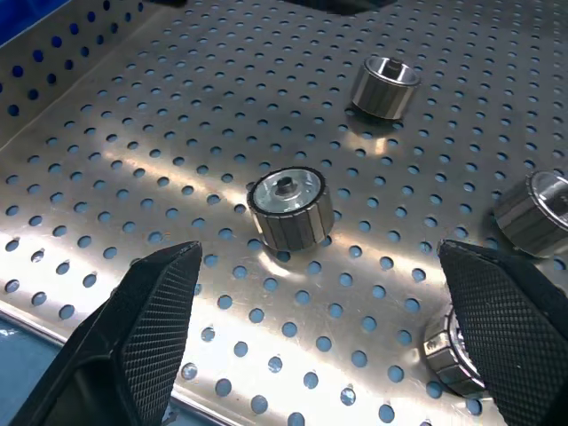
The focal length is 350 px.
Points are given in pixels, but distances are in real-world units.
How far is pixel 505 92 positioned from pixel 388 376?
8.81 inches

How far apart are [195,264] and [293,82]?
0.18m

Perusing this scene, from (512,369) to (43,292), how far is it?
18.4cm

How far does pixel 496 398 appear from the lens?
0.08 m

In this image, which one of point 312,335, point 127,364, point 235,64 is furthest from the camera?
point 235,64

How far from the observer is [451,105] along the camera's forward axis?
0.24m

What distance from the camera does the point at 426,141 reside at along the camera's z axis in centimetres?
22.3

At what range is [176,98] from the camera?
23.8 centimetres

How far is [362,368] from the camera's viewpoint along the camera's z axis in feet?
0.49

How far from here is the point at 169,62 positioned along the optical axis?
10.13 inches

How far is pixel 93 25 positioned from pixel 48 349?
209 millimetres

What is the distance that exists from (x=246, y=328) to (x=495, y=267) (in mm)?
109

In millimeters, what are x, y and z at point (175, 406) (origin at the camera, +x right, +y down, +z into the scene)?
(-43, 79, 144)

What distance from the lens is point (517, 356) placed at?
70 millimetres

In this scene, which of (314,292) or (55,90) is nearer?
(314,292)

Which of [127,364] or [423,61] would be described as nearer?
[127,364]

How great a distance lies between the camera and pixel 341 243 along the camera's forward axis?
18.1 cm

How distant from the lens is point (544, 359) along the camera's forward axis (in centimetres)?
6.3

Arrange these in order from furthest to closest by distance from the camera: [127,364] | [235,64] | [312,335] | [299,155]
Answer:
[235,64]
[299,155]
[312,335]
[127,364]

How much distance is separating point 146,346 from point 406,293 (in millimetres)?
134

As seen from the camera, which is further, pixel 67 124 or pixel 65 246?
pixel 67 124

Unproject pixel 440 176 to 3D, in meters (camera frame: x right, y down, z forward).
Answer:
(0.096, -0.023, 0.210)

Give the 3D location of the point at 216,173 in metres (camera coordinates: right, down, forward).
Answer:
(-0.037, -0.023, 0.204)
